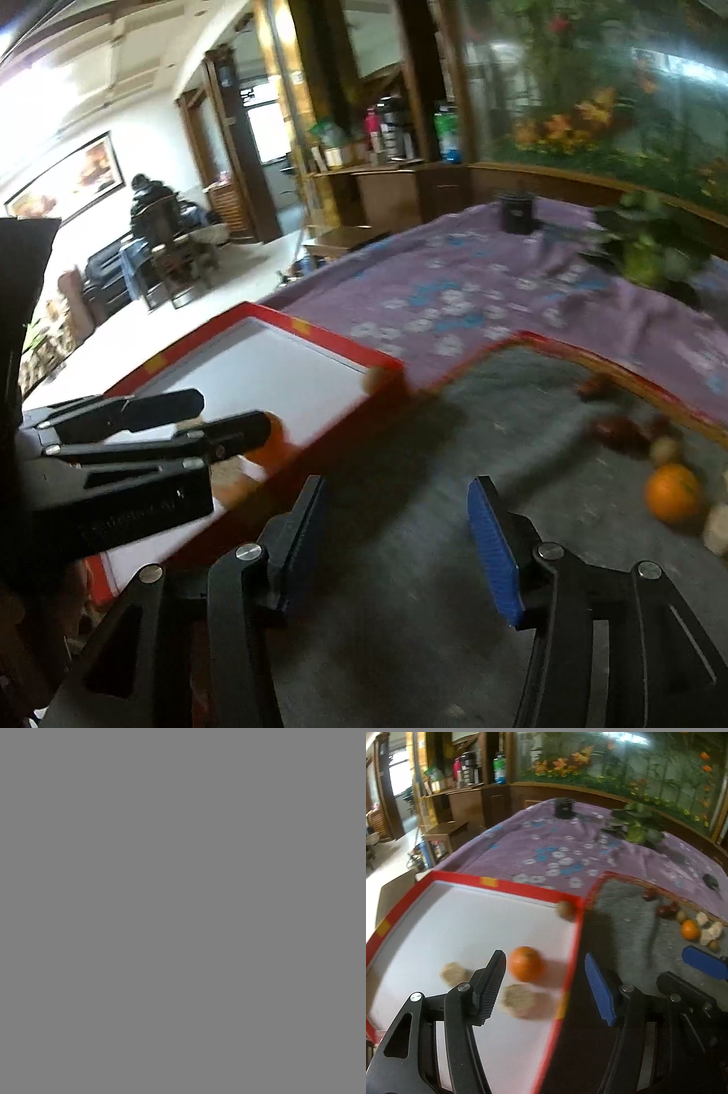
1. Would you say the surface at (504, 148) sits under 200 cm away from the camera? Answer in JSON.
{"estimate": true}
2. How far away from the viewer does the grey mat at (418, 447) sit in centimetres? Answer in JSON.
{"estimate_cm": 21.1}
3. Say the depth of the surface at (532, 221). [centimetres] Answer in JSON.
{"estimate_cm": 46.2}
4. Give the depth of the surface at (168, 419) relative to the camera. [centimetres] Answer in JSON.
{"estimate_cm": 17.8}
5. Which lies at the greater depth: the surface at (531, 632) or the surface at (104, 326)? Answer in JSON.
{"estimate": "surface at (104, 326)"}
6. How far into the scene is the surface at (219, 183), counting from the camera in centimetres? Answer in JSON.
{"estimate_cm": 382.5}
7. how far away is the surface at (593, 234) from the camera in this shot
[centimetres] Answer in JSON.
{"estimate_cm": 31.8}
